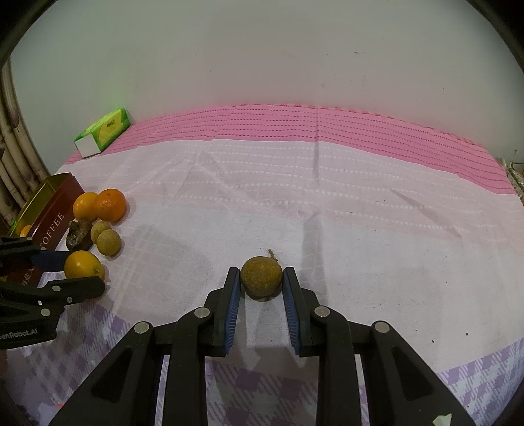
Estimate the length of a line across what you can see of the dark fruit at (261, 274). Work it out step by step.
Real size ≈ 2.4 cm
Edge pixels: (261, 256), (261, 297)
Size in the image = 297 − 256 = 41 px
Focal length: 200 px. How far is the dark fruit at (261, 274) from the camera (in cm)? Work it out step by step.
Depth = focal length × real size / size in the image = 200 × 2.4 / 41 = 11.7 cm
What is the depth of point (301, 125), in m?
0.280
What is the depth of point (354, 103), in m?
0.307
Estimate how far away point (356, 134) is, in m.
0.256
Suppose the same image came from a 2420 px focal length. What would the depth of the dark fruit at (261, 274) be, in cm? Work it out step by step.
Depth = focal length × real size / size in the image = 2420 × 2.4 / 41 = 141.7 cm
